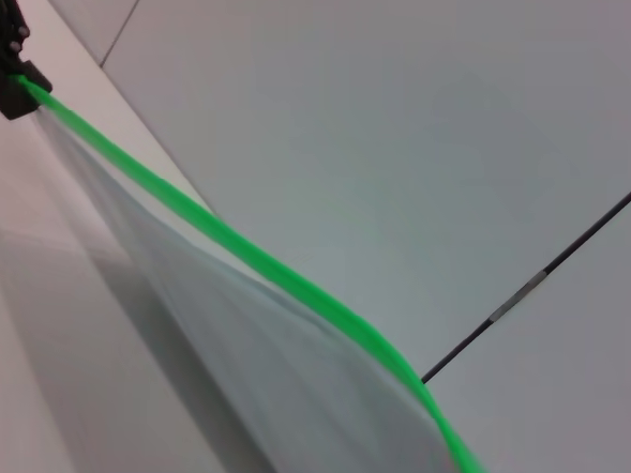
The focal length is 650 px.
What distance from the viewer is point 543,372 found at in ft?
1.35

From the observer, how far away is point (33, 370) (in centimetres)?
33.0

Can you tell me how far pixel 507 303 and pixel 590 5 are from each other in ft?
0.62

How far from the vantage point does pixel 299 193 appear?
504 millimetres

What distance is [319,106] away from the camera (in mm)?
491

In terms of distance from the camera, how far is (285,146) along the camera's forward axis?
0.51 meters

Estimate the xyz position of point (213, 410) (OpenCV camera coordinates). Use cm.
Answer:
(-6.0, 10.3, 38.8)

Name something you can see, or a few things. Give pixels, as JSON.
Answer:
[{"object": "bag sheet", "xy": [298, 370]}]

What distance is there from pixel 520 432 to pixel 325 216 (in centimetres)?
20.2

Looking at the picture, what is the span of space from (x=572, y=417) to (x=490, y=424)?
0.06m

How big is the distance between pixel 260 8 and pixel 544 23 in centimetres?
22.1

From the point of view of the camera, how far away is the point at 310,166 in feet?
1.63

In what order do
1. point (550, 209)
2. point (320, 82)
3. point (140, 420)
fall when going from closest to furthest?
point (140, 420), point (550, 209), point (320, 82)

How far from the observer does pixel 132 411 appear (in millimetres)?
349

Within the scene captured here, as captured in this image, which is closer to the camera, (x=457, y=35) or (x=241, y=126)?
(x=457, y=35)

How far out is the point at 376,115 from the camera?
1.529ft

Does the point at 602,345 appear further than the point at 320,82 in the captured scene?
No

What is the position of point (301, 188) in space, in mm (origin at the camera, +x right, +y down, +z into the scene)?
(-11, -37, 503)
